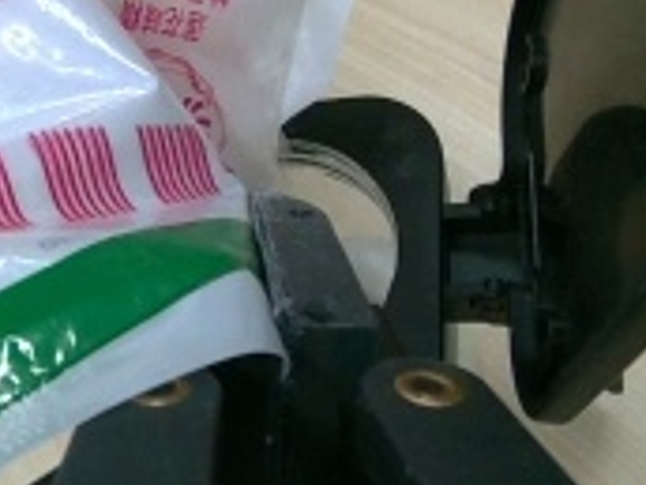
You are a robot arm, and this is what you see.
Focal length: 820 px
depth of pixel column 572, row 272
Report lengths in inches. 4.6 in.
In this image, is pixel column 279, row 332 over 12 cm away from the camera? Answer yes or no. No.
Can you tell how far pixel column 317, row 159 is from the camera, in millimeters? 175 mm.
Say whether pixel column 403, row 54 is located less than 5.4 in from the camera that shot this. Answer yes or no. No.
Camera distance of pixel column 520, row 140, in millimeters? 147 mm.
